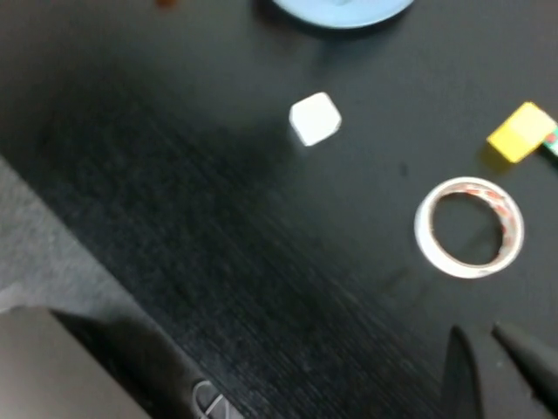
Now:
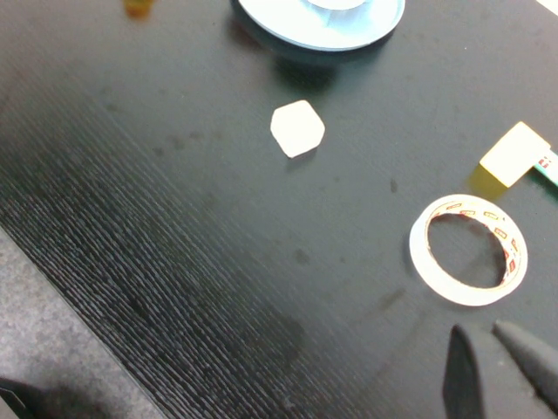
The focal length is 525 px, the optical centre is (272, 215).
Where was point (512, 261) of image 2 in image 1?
[509, 236]
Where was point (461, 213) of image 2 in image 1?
[466, 191]
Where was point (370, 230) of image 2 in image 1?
[380, 213]
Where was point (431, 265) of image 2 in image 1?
[433, 246]
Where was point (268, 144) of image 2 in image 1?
[289, 135]
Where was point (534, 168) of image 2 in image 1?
[541, 142]
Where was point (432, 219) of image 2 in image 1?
[439, 199]
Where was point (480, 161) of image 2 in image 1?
[488, 139]
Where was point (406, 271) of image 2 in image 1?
[411, 250]
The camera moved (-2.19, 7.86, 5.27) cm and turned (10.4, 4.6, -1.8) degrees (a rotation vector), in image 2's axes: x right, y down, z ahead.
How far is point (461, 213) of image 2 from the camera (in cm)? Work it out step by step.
Match in image 1: (466, 191)
Lens distortion: small
With the camera's turn undone = (466, 191) rotated by (-10.4, -4.6, 1.8) degrees = (420, 292)
Parallax in y = 292 - 213 = 79 px
Pixels from centre = 292 - 215 = 77 px
Depth = (focal length * move down - pixels from centre * move ahead) / parallax = (525 * 7.86 - 77 * 5.27) / 79 = (4126.5 - 405.79) / 79 = 3720.71 / 79 = 47.1 cm
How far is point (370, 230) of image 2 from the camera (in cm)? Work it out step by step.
Match in image 1: (380, 213)
Lens distortion: small
With the camera's turn undone = (380, 213) rotated by (-10.4, -4.6, 1.8) degrees = (336, 311)
Parallax in y = 311 - 230 = 81 px
Pixels from centre = 311 - 215 = 96 px
Depth = (focal length * move down - pixels from centre * move ahead) / parallax = (525 * 7.86 - 96 * 5.27) / 81 = (4126.5 - 505.92) / 81 = 3620.58 / 81 = 44.7 cm
